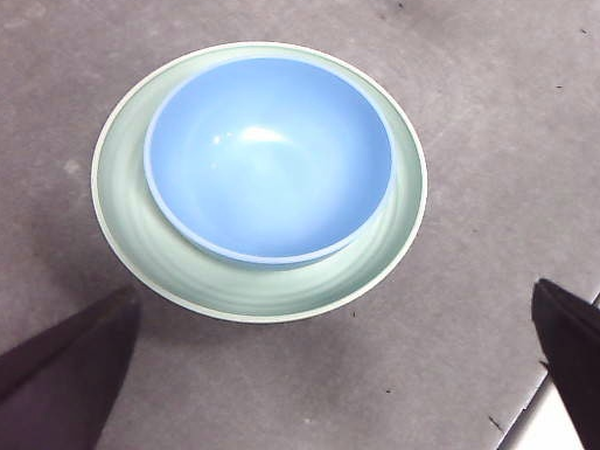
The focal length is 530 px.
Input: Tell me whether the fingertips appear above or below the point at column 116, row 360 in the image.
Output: above
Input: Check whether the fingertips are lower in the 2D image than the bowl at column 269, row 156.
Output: yes
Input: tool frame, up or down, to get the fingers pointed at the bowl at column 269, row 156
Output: down
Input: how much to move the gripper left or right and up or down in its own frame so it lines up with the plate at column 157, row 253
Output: 8.9 centimeters to the left and 5.6 centimeters down
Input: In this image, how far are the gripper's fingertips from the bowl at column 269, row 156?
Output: 22.5 centimeters
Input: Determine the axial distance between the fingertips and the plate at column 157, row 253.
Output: 12.0 centimeters
